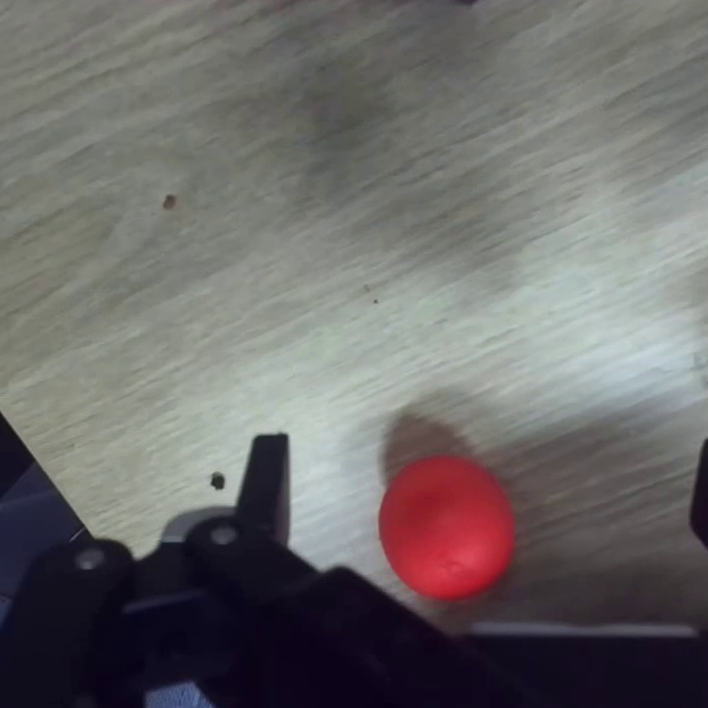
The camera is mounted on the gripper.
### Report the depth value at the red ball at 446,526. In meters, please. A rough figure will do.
The depth is 0.21 meters.

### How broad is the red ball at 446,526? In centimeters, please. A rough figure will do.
4 centimeters wide.

